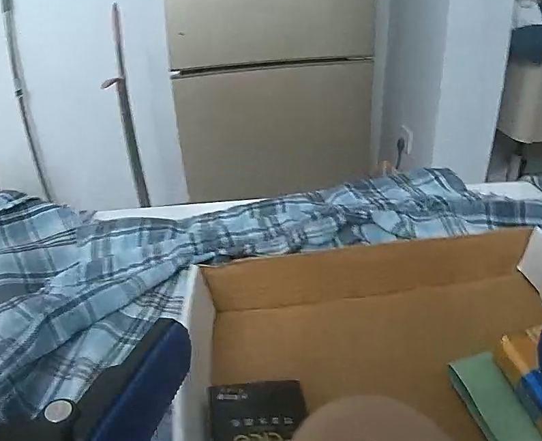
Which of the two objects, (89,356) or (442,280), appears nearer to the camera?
(89,356)

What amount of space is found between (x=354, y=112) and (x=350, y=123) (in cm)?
3.2

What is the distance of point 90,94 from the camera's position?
1432 millimetres

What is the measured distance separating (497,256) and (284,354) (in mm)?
165

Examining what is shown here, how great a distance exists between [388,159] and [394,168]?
0.135 meters

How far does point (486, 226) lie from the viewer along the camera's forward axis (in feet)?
1.031

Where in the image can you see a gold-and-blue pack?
(541, 396)

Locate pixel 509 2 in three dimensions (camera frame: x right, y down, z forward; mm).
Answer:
(703, -679, 1007)

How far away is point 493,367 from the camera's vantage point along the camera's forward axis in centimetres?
20.1

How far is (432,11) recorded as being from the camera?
1.117m

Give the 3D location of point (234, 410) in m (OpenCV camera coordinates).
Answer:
(-0.021, 0.090, 0.186)

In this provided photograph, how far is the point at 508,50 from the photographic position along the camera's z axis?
1142 millimetres

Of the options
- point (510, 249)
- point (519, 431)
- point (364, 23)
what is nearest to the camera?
point (519, 431)

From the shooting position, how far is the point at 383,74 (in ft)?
5.106

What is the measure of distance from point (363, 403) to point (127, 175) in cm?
160.2

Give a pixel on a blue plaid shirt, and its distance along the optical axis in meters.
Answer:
[25,280], 0.293 meters

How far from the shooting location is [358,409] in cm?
17.4

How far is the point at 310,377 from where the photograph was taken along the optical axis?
0.737ft

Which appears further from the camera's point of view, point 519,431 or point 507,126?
point 507,126
